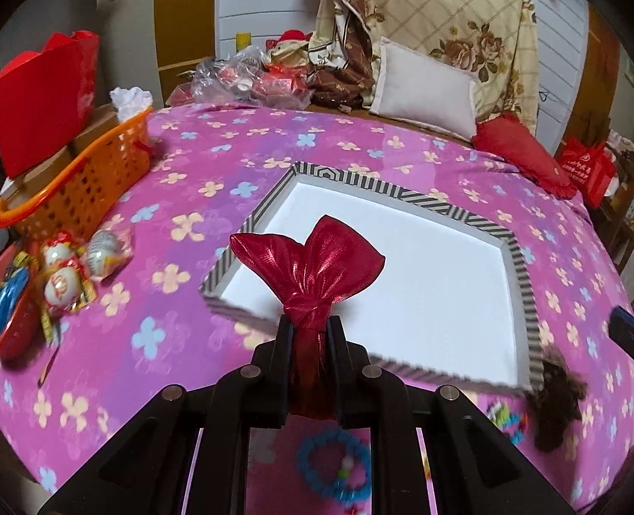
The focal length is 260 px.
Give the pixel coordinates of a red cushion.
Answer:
(523, 154)

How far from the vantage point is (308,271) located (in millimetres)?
126

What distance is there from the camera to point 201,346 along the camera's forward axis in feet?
0.646

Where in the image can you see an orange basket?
(79,187)

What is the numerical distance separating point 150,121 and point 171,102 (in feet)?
0.928

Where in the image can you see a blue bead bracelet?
(335, 469)

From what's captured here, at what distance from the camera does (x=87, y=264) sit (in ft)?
0.661

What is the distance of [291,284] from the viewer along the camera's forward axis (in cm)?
12.2

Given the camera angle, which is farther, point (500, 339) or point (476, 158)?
point (476, 158)

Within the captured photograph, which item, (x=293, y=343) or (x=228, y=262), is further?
(x=228, y=262)

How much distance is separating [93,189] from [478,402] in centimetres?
53.3

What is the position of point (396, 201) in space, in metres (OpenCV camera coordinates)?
(0.106, -0.074, 0.324)

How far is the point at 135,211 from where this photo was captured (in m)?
0.302

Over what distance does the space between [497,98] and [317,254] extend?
1135 mm

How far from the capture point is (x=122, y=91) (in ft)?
0.919

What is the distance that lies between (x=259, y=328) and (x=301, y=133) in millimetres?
431

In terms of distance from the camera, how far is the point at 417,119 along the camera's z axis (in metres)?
0.731

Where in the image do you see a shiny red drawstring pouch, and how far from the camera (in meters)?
(312, 262), 0.128 meters

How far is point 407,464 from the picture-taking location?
42 millimetres

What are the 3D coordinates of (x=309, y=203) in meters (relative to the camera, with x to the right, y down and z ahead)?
(-0.010, -0.069, 0.324)

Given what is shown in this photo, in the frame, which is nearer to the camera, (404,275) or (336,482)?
(336,482)
